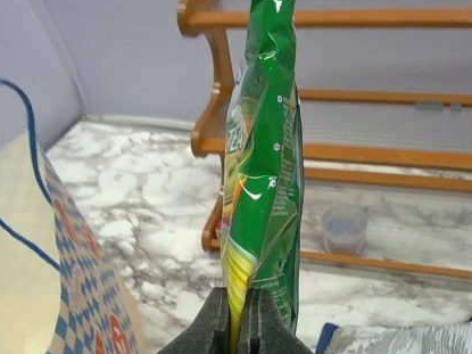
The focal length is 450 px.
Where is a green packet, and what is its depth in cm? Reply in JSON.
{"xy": [263, 155], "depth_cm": 12.3}
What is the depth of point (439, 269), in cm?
54.5
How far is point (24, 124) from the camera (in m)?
0.844
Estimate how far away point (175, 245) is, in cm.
66.0
